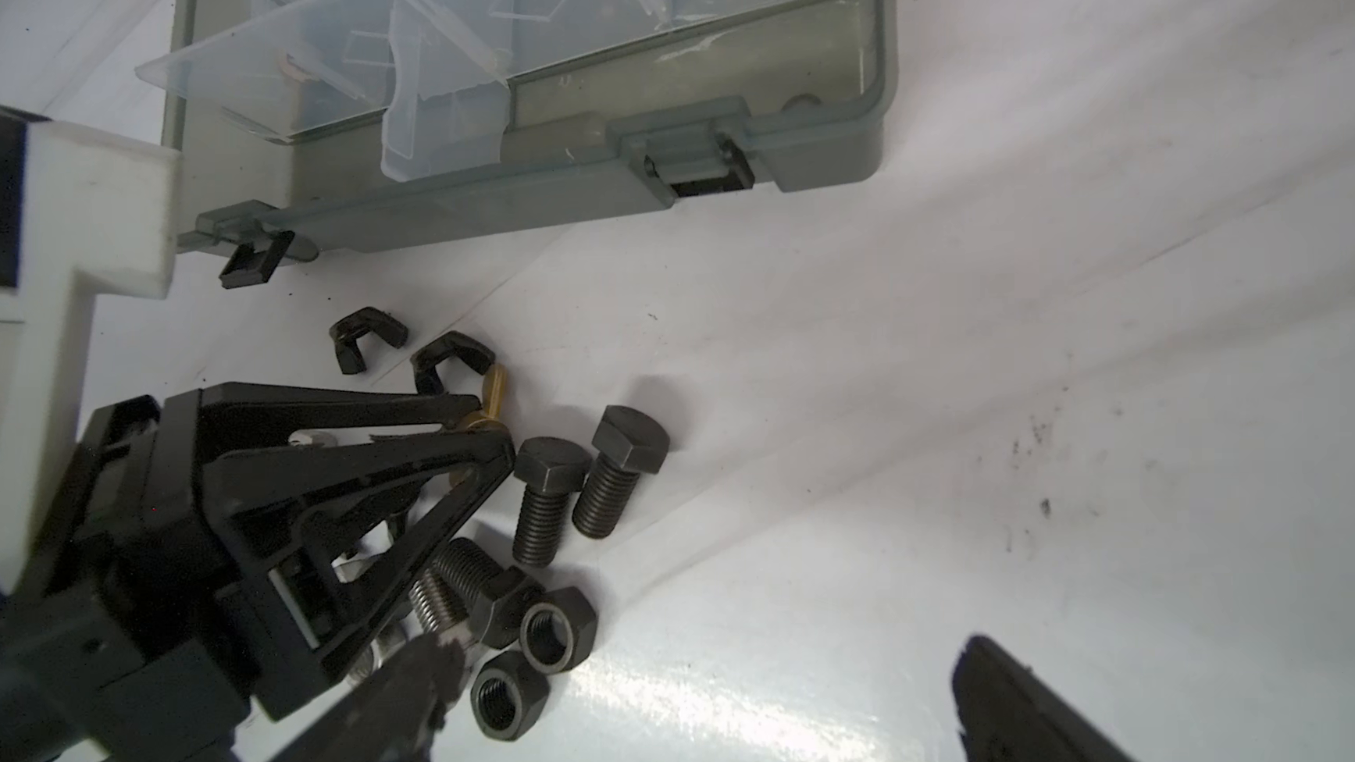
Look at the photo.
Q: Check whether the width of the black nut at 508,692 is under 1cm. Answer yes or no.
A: no
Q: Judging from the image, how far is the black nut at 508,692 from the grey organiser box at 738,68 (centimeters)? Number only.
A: 22.7
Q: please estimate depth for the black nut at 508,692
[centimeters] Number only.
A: 19.5
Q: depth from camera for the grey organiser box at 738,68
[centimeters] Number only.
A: 18.3
